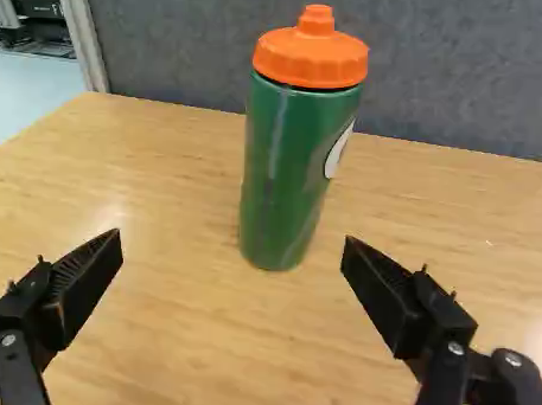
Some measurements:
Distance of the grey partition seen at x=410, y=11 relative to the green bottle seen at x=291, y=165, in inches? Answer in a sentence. A string stretched from the green bottle seen at x=291, y=165 to the grey partition seen at x=410, y=11 would measure 13.8 inches.
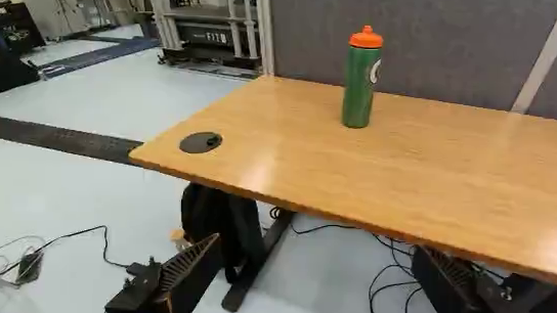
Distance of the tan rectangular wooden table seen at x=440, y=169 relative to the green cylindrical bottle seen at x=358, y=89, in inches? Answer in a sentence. A string stretched from the green cylindrical bottle seen at x=358, y=89 to the tan rectangular wooden table seen at x=440, y=169 would measure 10.0 inches.
